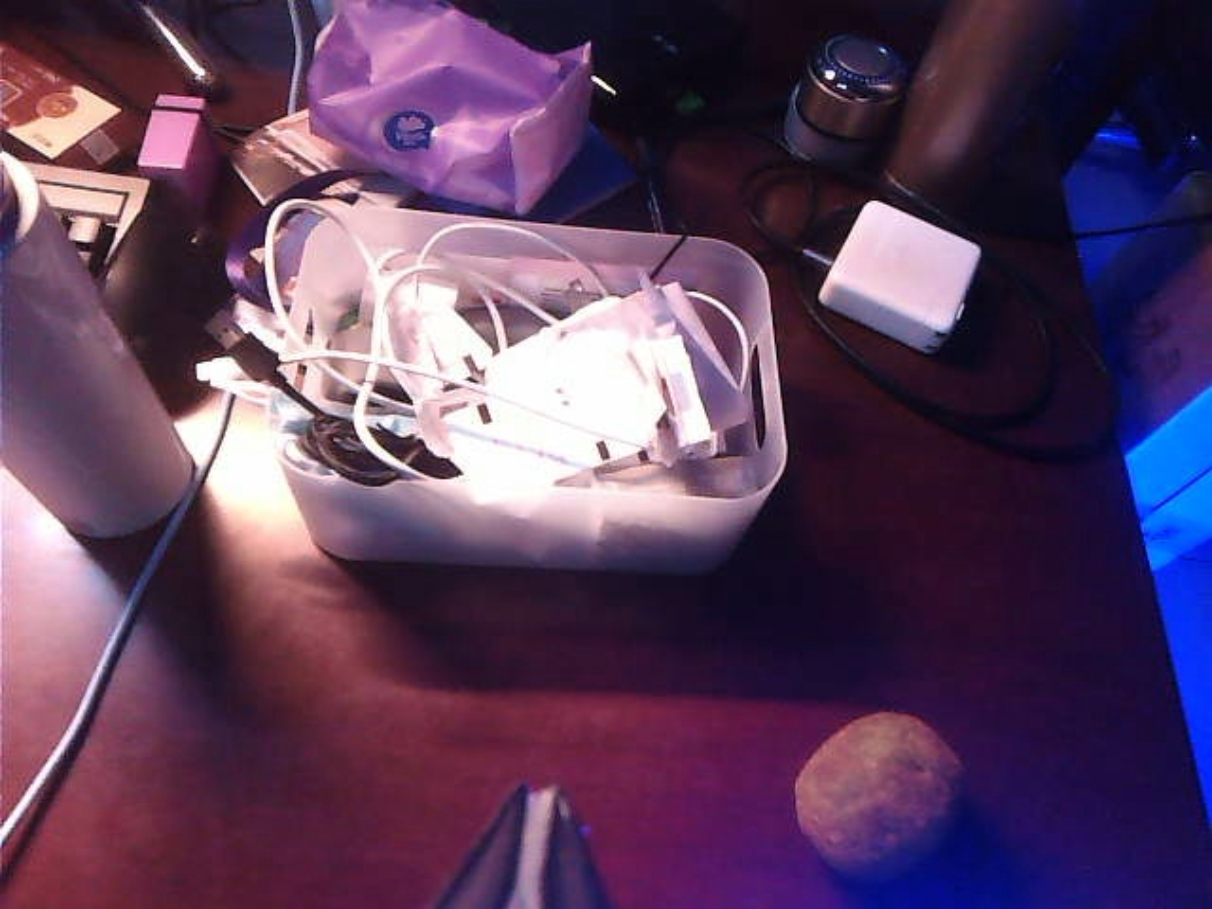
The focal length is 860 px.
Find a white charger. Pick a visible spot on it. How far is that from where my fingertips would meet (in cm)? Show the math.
Where the fingertips would meet: pixel (537, 801), depth ≈ 9.5 cm
White charger: pixel (898, 279), depth ≈ 52.1 cm
Ahead = object depth − fingertip depth = 52.1 − 9.5 = 42.6 cm
Right of the fingertips ≈ 17.6 cm
Down from the fingertips ≈ -14.5 cm
Straight-line distance = √(ahead² + right² + down²) = √(42.6² + 17.6² + (-14.5)²) = 48.3 cm
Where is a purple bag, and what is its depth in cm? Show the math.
Position in the image: (474, 114)
Opposite edges: (313, 63), (581, 139)
Apparent size = √((581 − 313)² + (139 − 63)²) = 279 px
Actual size ≈ 15.1 cm
Depth = focal length × actual size ÷ apparent size = 860 × 15.1 ÷ 279 = 46.5 cm
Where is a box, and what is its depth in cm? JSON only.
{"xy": [678, 519], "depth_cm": 38.1}
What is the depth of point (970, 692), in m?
0.43
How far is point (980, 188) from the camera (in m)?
0.58
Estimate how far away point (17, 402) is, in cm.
31.4
